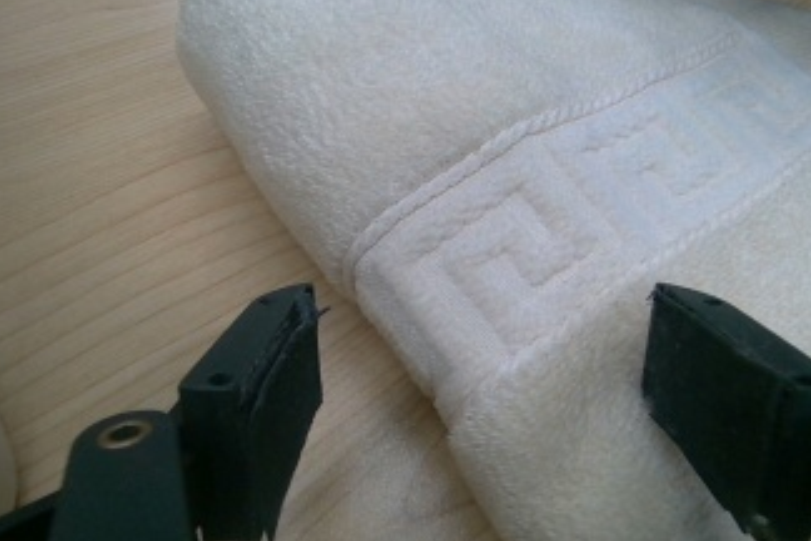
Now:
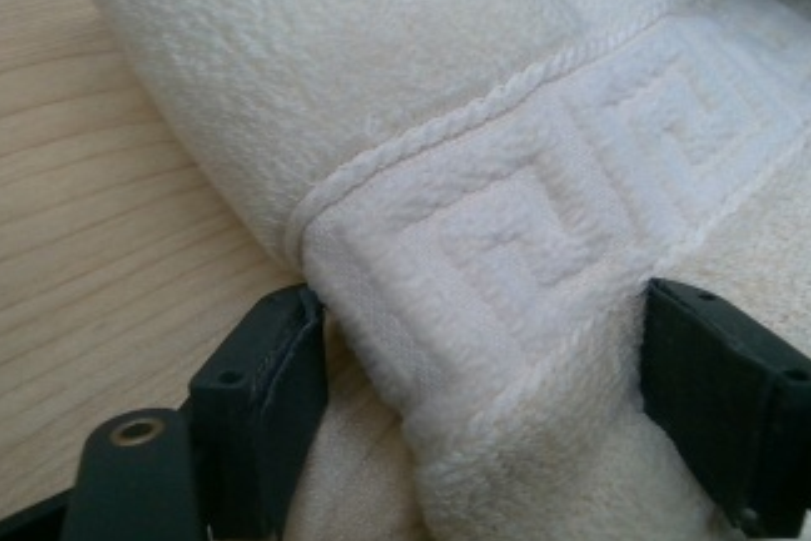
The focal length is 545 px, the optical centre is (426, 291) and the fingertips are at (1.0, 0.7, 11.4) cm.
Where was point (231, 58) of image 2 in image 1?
[299, 153]
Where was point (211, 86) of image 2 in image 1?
[288, 174]
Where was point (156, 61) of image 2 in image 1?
[255, 161]
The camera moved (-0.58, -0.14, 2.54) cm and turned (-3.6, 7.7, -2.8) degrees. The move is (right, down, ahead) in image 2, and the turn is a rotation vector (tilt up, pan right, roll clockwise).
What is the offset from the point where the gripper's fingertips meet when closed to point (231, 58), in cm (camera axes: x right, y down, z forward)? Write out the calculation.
In image 1: (299, 153)
Lens distortion: small
With the camera's turn undone = (299, 153) rotated by (3.6, -7.7, 2.8) degrees = (224, 101)
Parallax in y = 101 - 58 = 43 px
Pixels from centre = 101 - 291 = -190 px
Depth = (focal length * move down - pixels from centre * move ahead) / parallax = (545 * (-0.14) - (-190) * 2.54) / 43 = (-76.3 - (-482.6)) / 43 = 406.3 / 43 = 9.4 cm
Right of the camera = (x - centre x) * depth / focal length = (231 - 426) * 9.4 / 545 = -3.4 cm
Down from the camera = (y - centre y) * depth / focal length = (58 - 291) * 9.4 / 545 = -4.0 cm
Offset = (right, down, depth) - fingertips = (-3.4, -4.0, 9.4) - (1.0, 0.7, 11.4) = (-4.4, -4.7, -2.0) cm
If I closed now, would that point be between the fingertips? no
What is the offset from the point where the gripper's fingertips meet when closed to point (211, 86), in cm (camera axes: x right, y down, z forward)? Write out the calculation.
In image 1: (288, 174)
Lens distortion: small
With the camera's turn undone = (288, 174) rotated by (3.6, -7.7, 2.8) degrees = (211, 123)
Parallax in y = 123 - 86 = 37 px
Pixels from centre = 123 - 291 = -168 px
Depth = (focal length * move down - pixels from centre * move ahead) / parallax = (545 * (-0.14) - (-168) * 2.54) / 37 = (-76.3 - (-426.72)) / 37 = 350.42 / 37 = 9.5 cm
Right of the camera = (x - centre x) * depth / focal length = (211 - 426) * 9.5 / 545 = -3.7 cm
Down from the camera = (y - centre y) * depth / focal length = (86 - 291) * 9.5 / 545 = -3.6 cm
Offset = (right, down, depth) - fingertips = (-3.7, -3.6, 9.5) - (1.0, 0.7, 11.4) = (-4.7, -4.3, -1.9) cm
If I closed now, would that point be between the fingertips? no
